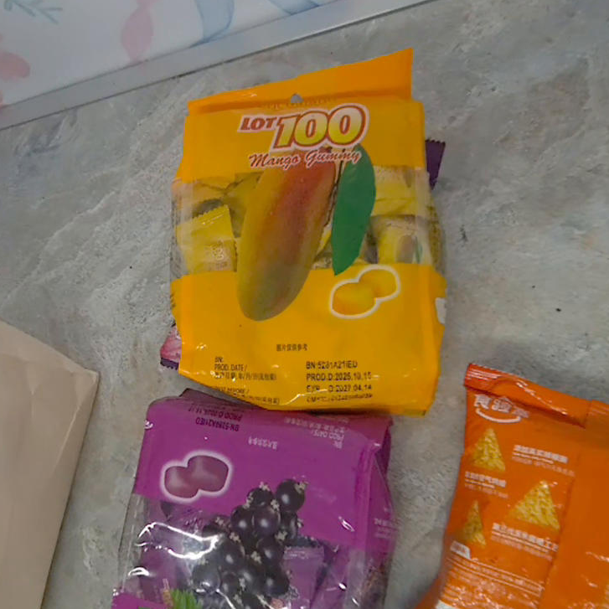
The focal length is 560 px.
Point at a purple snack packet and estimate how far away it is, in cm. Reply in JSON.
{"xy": [256, 544], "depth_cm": 28.3}
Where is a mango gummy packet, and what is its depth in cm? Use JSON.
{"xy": [307, 236], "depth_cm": 28.7}
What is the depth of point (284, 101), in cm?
31.0
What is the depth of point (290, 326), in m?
0.284
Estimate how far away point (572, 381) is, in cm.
29.4
